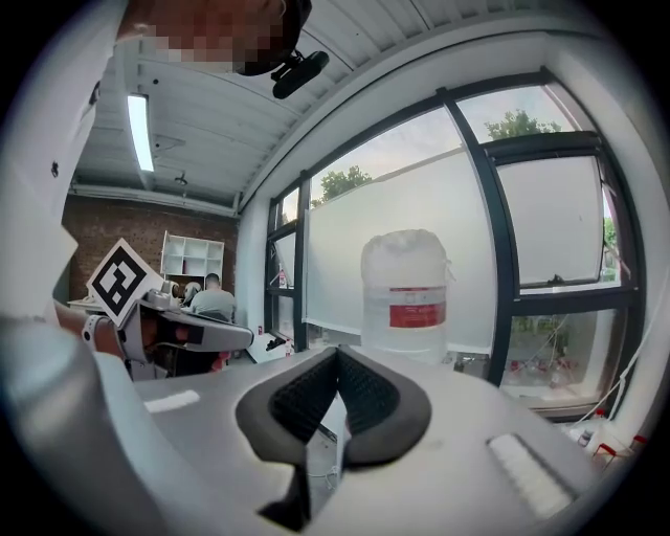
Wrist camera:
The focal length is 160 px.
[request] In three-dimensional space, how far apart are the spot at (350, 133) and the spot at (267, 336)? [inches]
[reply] ~105.0 in
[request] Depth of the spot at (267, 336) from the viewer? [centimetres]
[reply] ~207.1 cm
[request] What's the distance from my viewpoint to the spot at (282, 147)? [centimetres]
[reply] ~148.9 cm
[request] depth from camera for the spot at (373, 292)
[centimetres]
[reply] ~42.4 cm
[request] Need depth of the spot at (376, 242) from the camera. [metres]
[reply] ~0.449 m
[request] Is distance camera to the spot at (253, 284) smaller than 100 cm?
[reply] no
